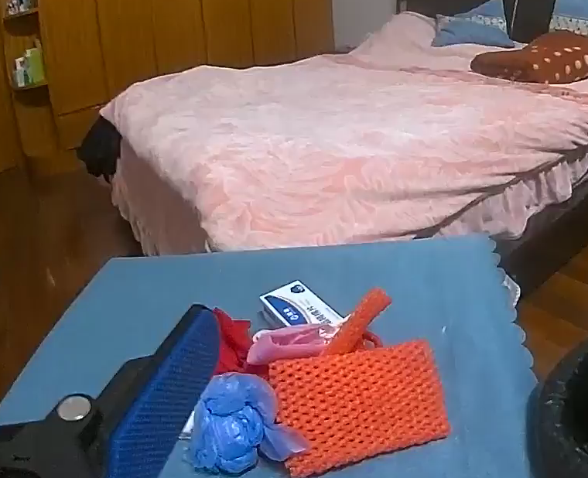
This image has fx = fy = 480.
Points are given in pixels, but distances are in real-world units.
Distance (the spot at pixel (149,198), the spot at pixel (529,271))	4 ft
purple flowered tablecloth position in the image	purple flowered tablecloth not visible
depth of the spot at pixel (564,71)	5 ft
